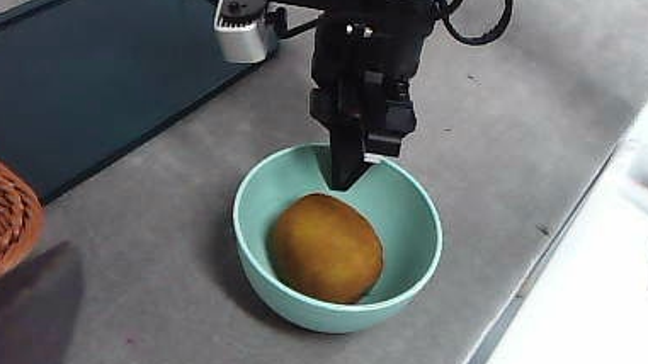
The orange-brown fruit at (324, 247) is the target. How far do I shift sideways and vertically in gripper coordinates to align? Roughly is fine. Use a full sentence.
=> It's 3 cm to the left and 17 cm down in the gripper's frame.
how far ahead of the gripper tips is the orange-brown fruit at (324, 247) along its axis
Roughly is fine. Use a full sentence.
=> To be level with the orange-brown fruit at (324, 247), the gripper must still advance 27 cm.
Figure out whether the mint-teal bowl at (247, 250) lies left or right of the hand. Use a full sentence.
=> Relative to the end effector, the mint-teal bowl at (247, 250) falls on the left.
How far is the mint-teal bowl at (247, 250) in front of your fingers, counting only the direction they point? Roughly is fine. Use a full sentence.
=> To be level with the mint-teal bowl at (247, 250), the gripper must still advance 25 cm.
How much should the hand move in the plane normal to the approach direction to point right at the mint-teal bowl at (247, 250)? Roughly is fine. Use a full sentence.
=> It's 7 cm to the left and 16 cm down in the gripper's frame.
